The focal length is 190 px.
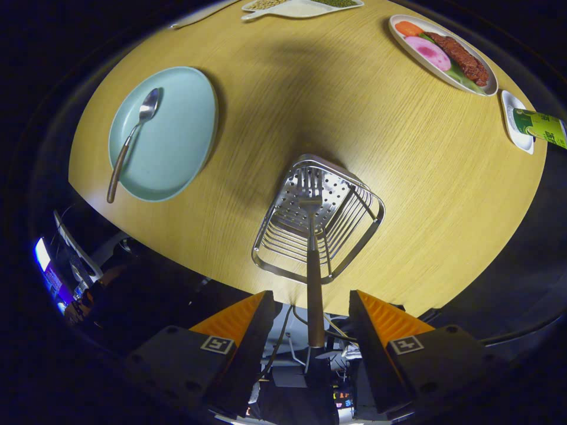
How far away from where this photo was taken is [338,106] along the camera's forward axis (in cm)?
17.5

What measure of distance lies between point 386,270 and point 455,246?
13.7cm

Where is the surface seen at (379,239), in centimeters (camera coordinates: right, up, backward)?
(13.1, -4.2, -24.0)

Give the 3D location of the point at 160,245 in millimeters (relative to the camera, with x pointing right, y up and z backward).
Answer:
(-236, -67, -310)

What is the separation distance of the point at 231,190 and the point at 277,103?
13.1cm

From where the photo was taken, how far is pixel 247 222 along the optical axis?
0.841ft

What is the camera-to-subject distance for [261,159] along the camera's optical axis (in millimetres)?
215

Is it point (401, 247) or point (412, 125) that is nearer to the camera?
point (412, 125)

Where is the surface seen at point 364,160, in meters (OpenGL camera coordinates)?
(0.089, 0.069, -0.197)

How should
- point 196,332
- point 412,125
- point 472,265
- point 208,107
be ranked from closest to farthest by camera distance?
point 196,332 → point 412,125 → point 208,107 → point 472,265

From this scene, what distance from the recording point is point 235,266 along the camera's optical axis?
29.9cm

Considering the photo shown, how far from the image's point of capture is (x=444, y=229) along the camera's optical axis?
8.52 inches

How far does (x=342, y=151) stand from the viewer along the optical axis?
0.198 metres

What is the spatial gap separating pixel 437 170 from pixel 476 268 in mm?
303

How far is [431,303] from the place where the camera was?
0.302 meters

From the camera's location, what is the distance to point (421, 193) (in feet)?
0.657

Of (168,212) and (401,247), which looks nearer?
(401,247)

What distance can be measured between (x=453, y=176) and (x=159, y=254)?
0.549m

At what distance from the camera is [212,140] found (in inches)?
7.89

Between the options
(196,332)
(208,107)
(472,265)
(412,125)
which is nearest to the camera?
(196,332)

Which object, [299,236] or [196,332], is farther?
[299,236]

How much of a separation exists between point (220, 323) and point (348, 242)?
20.4cm

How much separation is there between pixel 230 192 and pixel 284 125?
0.113 m
